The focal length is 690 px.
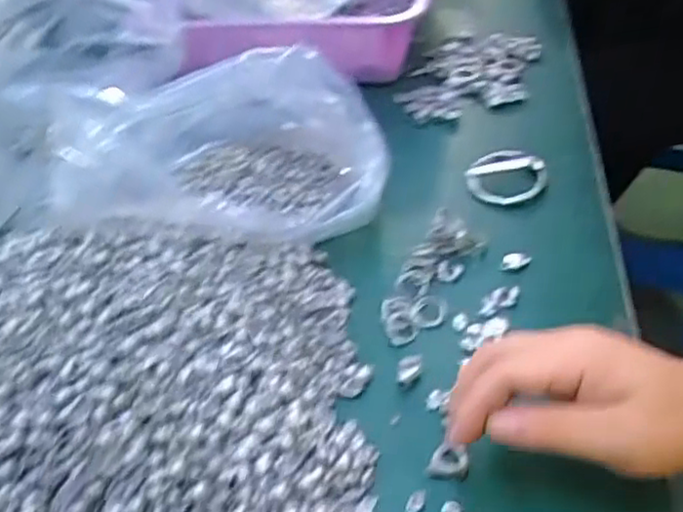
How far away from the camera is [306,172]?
0.571 metres

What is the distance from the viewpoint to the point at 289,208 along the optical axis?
0.535m

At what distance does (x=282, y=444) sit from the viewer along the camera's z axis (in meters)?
0.377

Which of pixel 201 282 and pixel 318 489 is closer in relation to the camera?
pixel 318 489

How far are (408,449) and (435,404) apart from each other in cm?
3.4

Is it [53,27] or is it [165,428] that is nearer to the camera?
[165,428]

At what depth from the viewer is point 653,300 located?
120.5cm

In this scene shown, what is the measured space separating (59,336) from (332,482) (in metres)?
0.184

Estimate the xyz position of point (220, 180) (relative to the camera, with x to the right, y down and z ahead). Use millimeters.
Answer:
(-97, -60, 557)

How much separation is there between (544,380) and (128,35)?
0.508 m

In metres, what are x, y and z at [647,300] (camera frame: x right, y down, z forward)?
(0.532, 0.078, 1.200)

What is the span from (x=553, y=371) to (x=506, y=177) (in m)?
0.252

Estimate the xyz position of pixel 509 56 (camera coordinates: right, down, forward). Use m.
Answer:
(0.159, -0.189, 0.653)

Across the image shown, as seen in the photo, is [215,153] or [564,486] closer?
[564,486]

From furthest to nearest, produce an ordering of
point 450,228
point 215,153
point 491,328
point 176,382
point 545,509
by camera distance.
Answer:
point 215,153
point 450,228
point 491,328
point 176,382
point 545,509

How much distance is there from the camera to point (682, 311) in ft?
3.999

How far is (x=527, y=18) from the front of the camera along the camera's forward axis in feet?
2.481

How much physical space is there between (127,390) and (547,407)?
0.226 meters

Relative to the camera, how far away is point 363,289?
0.493 metres

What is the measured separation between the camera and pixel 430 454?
0.382 meters

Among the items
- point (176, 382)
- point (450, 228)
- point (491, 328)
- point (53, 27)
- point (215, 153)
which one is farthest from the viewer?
point (53, 27)

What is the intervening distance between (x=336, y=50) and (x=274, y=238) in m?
0.227

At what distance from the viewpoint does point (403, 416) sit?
15.74 inches
